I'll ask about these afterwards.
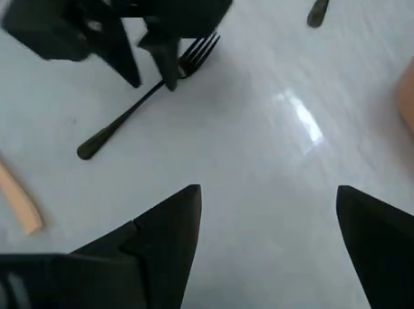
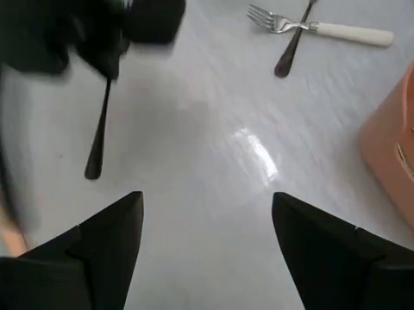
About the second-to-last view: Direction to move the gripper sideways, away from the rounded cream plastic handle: right.
